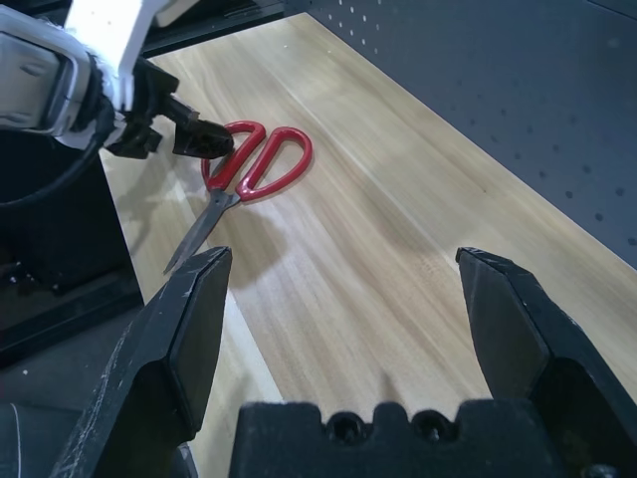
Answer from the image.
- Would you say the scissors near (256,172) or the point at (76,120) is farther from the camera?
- the scissors near (256,172)
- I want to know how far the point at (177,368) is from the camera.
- about 8.2 cm
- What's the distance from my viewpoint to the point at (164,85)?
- about 25.1 cm
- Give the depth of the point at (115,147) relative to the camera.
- about 25.2 cm
